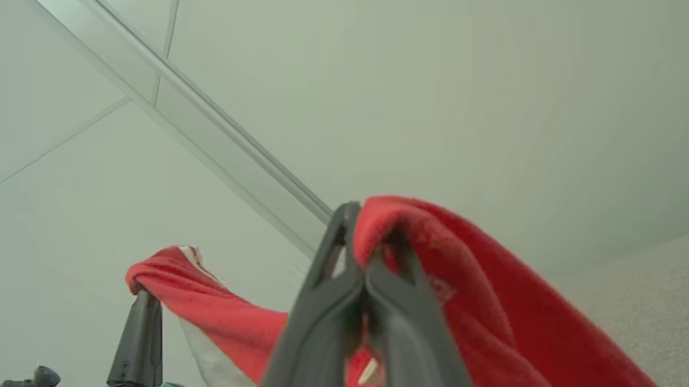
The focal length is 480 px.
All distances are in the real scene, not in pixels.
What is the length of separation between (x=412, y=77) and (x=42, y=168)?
2.308 ft

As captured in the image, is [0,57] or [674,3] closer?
[674,3]

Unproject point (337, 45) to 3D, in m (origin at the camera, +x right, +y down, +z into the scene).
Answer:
(-0.015, -0.278, 0.883)

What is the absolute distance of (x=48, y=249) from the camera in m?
0.83

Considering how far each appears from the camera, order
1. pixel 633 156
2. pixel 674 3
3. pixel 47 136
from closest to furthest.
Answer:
1. pixel 674 3
2. pixel 633 156
3. pixel 47 136

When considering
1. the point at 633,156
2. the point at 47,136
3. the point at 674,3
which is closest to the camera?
the point at 674,3

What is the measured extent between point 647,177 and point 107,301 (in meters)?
0.95

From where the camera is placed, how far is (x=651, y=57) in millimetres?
644

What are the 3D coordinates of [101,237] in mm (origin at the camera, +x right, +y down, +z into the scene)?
(-447, 80, 876)

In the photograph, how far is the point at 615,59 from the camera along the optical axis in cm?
67.0

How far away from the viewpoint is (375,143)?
3.335 ft

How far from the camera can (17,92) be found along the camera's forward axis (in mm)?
900

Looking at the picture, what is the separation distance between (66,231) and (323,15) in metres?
0.61

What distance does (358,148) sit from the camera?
103.6 cm

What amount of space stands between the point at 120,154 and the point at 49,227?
7.51 inches

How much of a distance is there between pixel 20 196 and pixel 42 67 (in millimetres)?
285

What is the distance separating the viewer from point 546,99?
0.76 m

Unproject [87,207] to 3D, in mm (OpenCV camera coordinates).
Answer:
(-478, 26, 885)

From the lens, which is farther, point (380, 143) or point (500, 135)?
point (380, 143)

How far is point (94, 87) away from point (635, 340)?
101.8cm

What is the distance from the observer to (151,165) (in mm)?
969

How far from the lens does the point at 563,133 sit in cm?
78.6

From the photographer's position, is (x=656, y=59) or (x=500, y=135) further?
(x=500, y=135)
